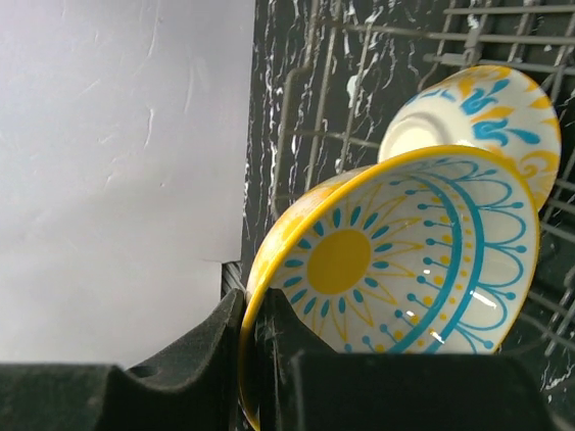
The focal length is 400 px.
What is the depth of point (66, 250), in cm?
64.6
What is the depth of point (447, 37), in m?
0.287
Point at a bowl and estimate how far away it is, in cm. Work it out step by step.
Location: (493, 109)
Endpoints: (406, 103), (560, 148)
Size in pixels = √((560 − 406)² + (148 − 103)²) = 160 px
Real size ≈ 9.1 cm
Distance = focal length × real size ÷ size in pixels = 400 × 9.1 ÷ 160 = 22.8 cm
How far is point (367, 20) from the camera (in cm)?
36.4
